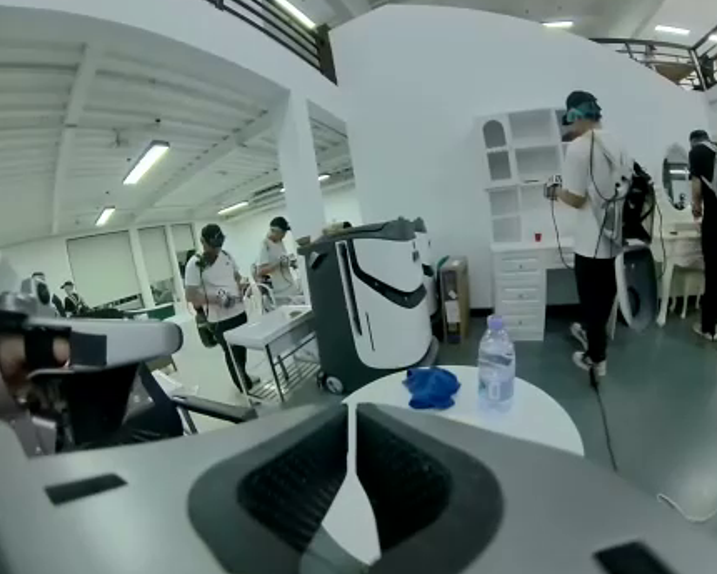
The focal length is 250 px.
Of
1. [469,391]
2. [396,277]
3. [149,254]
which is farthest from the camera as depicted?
[149,254]

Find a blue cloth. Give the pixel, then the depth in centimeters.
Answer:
[436, 386], 49.2 centimeters

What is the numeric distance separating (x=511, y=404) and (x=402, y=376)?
0.273 m

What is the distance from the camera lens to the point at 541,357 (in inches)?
58.83

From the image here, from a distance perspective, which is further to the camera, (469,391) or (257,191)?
(257,191)

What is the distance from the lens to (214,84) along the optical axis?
5.296ft

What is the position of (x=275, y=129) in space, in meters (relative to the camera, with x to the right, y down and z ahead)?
(-0.691, -1.326, 1.840)

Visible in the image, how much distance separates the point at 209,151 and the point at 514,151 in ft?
11.611

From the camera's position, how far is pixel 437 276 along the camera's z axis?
215.2 cm

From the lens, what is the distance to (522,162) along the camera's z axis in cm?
174.6

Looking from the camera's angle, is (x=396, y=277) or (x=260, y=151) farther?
(x=260, y=151)

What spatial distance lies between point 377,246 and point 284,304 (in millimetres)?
1555

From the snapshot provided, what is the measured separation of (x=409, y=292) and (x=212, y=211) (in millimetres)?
5203

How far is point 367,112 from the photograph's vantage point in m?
2.328

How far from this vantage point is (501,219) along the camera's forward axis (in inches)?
75.61

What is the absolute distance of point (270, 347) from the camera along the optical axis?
60.78 inches

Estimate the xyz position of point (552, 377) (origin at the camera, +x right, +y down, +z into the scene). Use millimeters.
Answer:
(1183, 560, 1277)

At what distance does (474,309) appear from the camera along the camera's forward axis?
7.765 ft

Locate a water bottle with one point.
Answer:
(496, 362)
